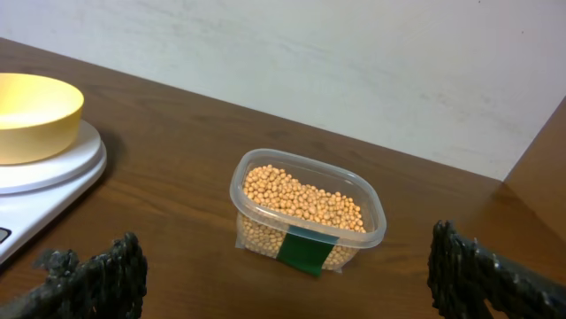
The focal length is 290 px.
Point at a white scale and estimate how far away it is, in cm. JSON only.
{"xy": [44, 184], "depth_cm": 26.3}
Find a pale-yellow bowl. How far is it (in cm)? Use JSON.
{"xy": [42, 101], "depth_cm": 31.5}
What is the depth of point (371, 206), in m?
0.316
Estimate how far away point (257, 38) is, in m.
0.548
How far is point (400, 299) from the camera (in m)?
0.297
